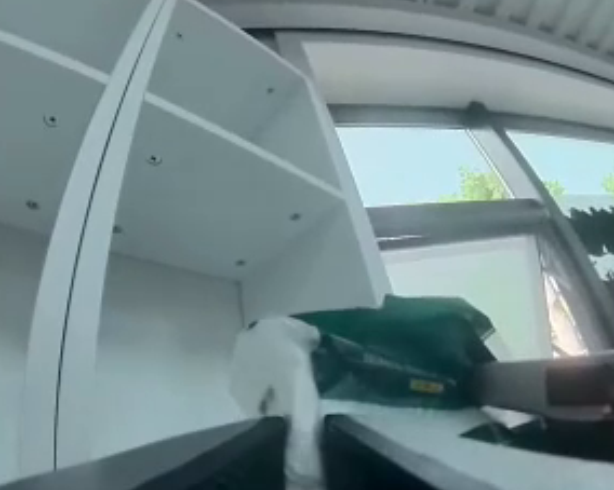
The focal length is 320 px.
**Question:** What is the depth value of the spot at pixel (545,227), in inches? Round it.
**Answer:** 44 in

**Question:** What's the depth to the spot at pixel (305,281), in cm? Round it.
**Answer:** 41 cm

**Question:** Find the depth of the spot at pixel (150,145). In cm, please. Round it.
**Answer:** 27 cm

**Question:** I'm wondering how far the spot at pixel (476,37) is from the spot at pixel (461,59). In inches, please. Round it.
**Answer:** 7 in

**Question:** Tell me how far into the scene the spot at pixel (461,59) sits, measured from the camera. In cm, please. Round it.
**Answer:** 130 cm

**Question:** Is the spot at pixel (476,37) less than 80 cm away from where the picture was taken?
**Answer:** no

